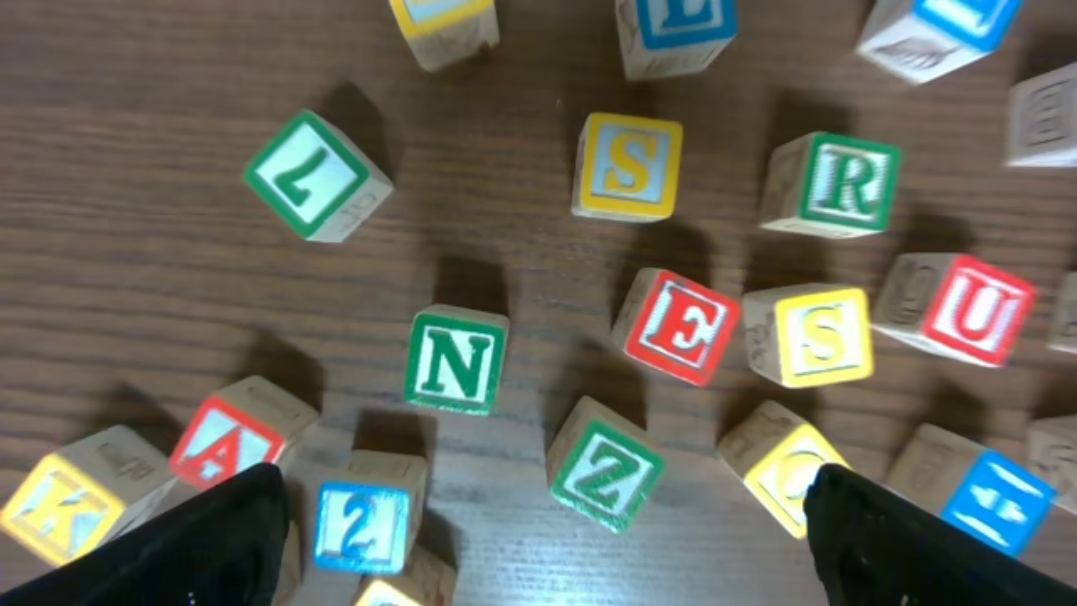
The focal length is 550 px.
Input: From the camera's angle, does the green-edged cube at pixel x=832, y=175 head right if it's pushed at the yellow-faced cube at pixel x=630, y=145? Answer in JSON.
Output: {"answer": "no"}
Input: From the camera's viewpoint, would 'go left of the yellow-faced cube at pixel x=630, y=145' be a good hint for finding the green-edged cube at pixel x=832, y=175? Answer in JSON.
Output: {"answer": "no"}
